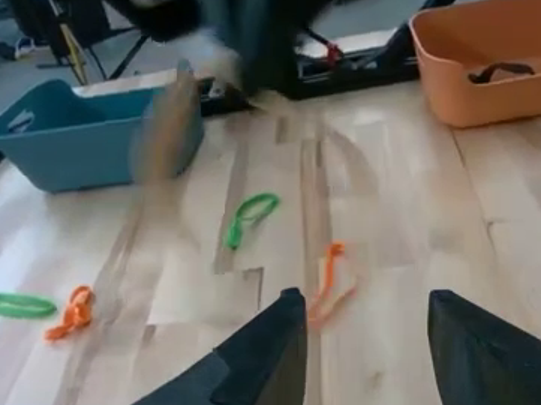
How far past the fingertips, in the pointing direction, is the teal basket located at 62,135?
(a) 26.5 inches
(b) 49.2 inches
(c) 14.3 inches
c
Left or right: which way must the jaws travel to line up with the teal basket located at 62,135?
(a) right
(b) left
b
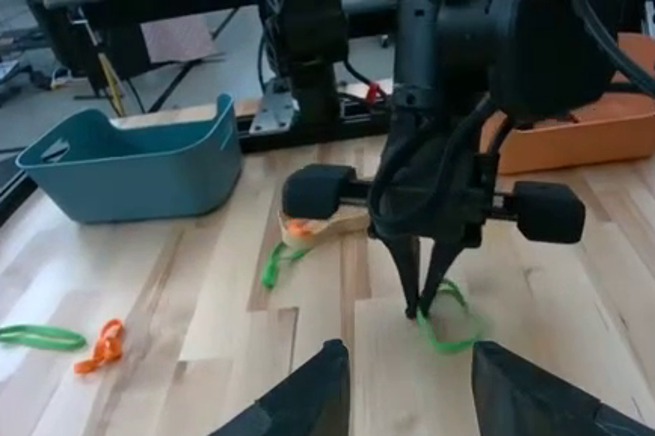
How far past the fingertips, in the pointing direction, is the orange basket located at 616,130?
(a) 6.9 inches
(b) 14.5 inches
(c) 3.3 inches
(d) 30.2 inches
b
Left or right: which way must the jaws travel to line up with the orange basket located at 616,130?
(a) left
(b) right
b
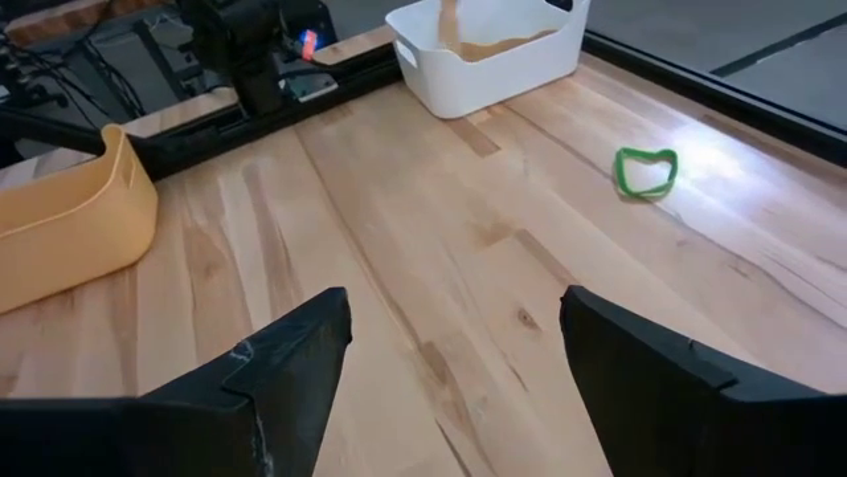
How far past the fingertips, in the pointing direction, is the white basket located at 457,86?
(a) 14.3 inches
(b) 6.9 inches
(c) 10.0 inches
a
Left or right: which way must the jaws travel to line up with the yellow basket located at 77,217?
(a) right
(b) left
b
